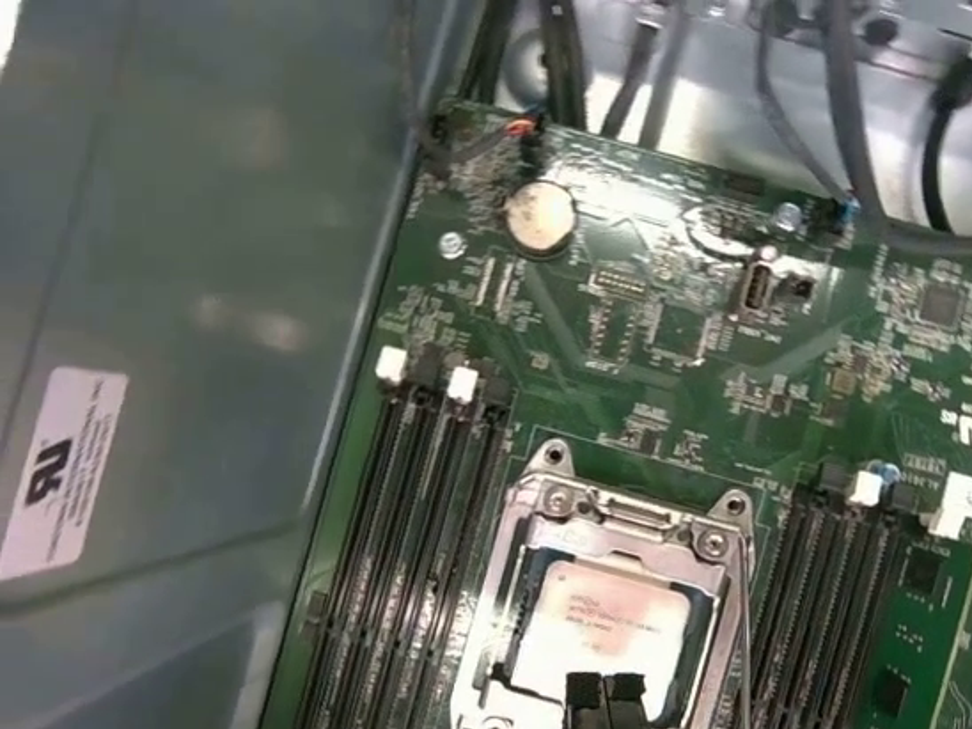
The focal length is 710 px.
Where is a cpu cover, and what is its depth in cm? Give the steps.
Position in the image: (630, 518)
Endpoints: (482, 589), (733, 655)
Size in the image = √((733 − 482)² + (655 − 589)²) = 260 px
True size ≈ 7.6 cm
Depth = focal length × true size / size in the image = 710 × 7.6 / 260 = 20.8 cm
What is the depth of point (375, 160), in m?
0.184
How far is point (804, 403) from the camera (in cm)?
20.9
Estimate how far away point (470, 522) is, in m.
0.207
